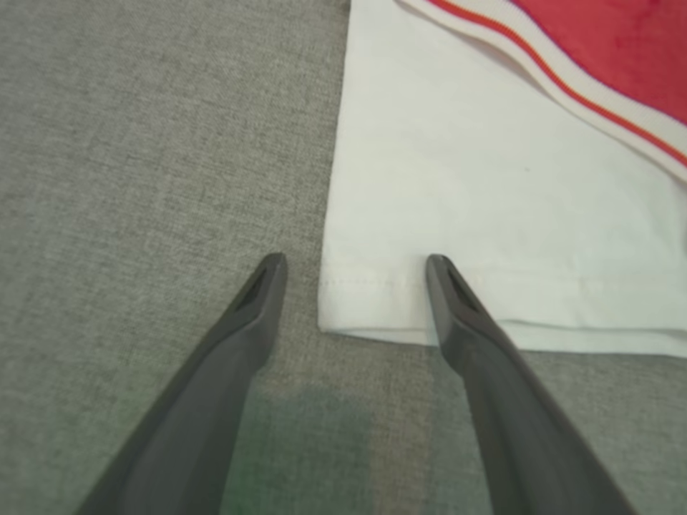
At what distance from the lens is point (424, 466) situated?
0.286 feet

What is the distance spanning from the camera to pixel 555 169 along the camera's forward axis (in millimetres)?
111

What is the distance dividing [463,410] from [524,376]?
0.100ft

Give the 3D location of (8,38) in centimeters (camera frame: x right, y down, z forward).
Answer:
(-10.6, -6.9, 10.1)

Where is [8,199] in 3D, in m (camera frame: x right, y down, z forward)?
(-0.089, -0.015, 0.088)

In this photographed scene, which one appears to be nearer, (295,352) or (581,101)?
(295,352)

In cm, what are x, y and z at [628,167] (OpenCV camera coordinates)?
(9.7, -3.1, 11.3)

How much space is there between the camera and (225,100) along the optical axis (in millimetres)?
105

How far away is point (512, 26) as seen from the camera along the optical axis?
116mm

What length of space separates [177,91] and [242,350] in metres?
0.082

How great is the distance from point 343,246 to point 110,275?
0.060 meters

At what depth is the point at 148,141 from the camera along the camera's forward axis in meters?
0.098

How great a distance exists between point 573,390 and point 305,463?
7.7cm

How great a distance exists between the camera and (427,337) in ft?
0.308

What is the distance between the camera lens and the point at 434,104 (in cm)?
11.2

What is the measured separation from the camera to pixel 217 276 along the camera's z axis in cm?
9.1

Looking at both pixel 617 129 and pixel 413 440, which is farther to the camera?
pixel 617 129

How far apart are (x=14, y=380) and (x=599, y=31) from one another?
0.711 ft

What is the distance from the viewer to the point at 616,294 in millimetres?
104

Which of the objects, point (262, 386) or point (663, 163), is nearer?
point (262, 386)

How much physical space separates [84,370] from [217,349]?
0.039 metres
